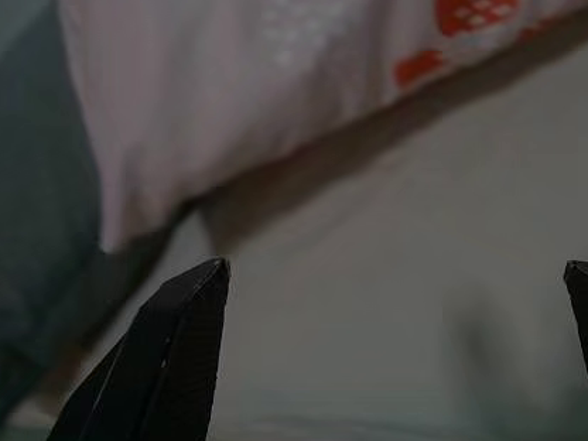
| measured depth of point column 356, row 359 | 38.1 centimeters |
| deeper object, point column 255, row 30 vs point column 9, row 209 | Point column 9, row 209 |
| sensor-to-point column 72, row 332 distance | 46.6 centimeters |
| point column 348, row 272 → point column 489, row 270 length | 9.9 centimeters |
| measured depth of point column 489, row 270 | 34.9 centimeters |
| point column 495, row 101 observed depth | 38.2 centimeters |
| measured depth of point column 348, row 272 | 40.1 centimeters |
